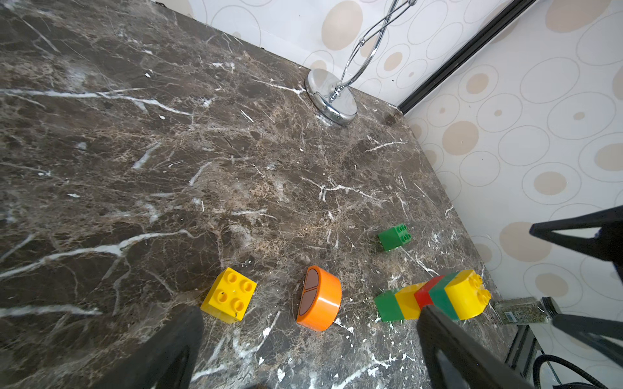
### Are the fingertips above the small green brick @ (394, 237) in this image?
No.

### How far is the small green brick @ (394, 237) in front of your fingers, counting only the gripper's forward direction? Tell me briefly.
244 mm ahead.

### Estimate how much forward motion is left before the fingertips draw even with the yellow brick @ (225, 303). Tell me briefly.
63 mm forward.

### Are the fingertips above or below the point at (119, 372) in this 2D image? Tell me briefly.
The fingertips appear above the point at (119, 372) in the 2D image.

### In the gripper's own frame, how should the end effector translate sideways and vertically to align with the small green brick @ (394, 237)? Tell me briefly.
It's 149 mm to the right and 143 mm down.

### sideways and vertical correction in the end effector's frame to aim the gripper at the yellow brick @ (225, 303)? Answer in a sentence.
It's 69 mm to the left and 71 mm down in the gripper's frame.

